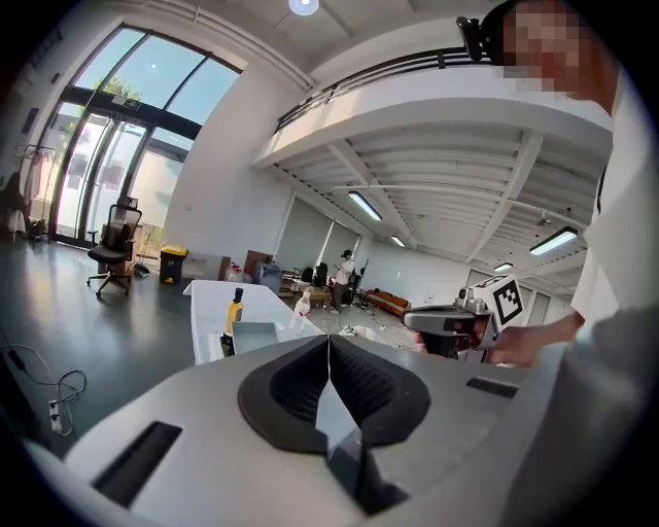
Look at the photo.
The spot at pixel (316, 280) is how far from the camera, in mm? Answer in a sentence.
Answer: The depth of the spot at pixel (316, 280) is 4482 millimeters.
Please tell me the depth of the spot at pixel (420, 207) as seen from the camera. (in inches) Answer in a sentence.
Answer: Seen from the camera, the spot at pixel (420, 207) lies at a depth of 105.1 inches.
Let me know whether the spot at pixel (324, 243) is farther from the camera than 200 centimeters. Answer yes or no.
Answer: Yes.
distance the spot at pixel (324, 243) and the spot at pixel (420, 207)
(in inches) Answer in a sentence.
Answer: The estimated distance from the spot at pixel (420, 207) to the spot at pixel (324, 243) is 112.9 inches.
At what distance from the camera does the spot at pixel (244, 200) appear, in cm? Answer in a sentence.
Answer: From the lens, the spot at pixel (244, 200) is about 283.3 centimeters away.
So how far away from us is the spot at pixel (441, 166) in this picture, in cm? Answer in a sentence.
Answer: The z-distance from the camera to the spot at pixel (441, 166) is 144.6 centimeters.
